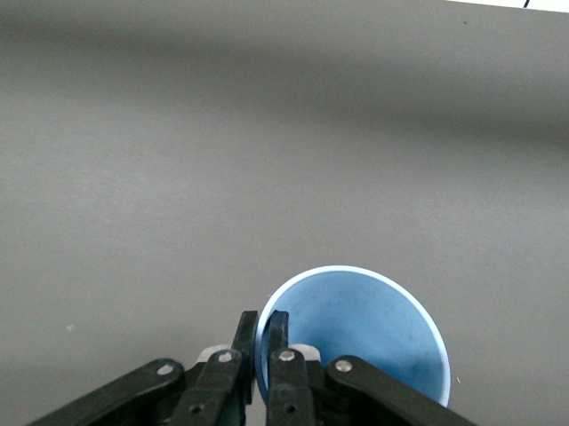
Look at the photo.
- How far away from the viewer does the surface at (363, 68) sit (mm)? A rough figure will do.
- Looks like 460 mm.
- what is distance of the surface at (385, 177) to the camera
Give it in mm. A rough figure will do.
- 434 mm, roughly.
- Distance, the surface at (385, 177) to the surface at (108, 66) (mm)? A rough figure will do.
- About 382 mm.
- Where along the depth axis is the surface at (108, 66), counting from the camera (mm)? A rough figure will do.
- The camera is 438 mm from the surface at (108, 66).
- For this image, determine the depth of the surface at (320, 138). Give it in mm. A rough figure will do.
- Approximately 438 mm.
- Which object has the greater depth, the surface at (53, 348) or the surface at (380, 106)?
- The surface at (380, 106) is deeper.
